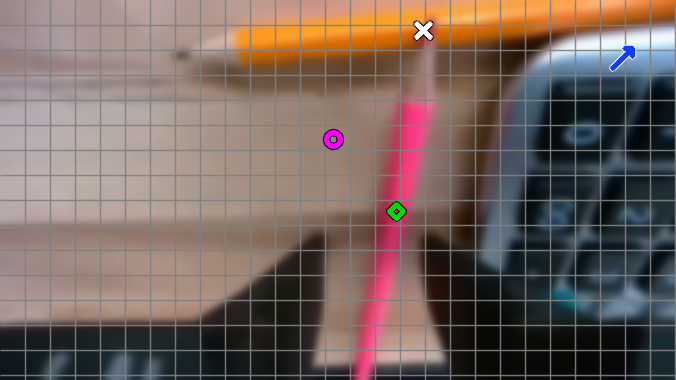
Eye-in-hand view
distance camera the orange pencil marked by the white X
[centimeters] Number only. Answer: 6.4
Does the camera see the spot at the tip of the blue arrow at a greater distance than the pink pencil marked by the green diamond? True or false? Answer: False.
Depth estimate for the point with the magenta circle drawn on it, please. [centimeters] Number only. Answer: 8.2
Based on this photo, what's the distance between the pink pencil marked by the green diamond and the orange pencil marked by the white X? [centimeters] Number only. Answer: 4.4
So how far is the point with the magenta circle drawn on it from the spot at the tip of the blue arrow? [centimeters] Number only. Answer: 6.2
